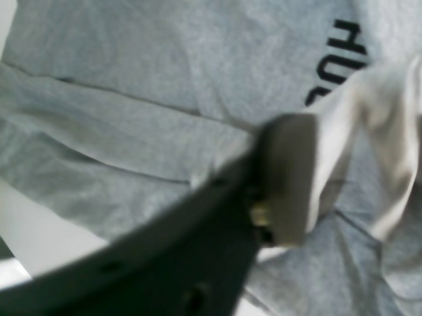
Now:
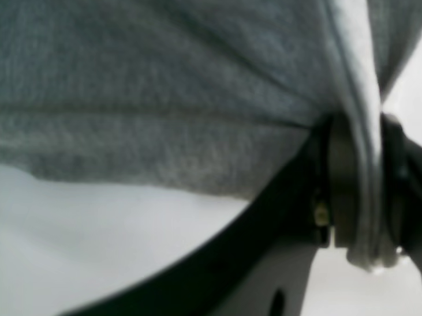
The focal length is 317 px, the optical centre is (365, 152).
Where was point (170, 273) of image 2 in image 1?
on the gripper
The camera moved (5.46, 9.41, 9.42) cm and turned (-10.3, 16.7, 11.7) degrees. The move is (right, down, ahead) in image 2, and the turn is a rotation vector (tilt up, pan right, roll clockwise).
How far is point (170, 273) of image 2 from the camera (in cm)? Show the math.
In image 1: it moves with the camera, so can't triangulate
Estimated depth ~ 5.5 cm
